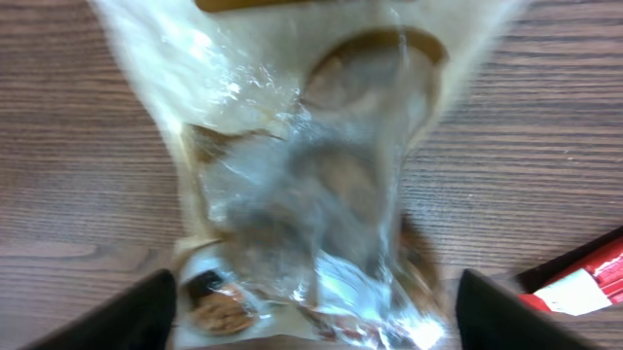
Operator: How far do I need to slide sideways to line up with the packet at column 295, row 90, in cm?
Robot: left: 0.7
Operator: would 3cm of forward travel leave the gripper short of the packet at column 295, row 90
Return a boolean.
Robot: true
Operator: Using the camera on the wrist, should the hand be nudged up or down to point right at the packet at column 295, row 90?
Robot: up
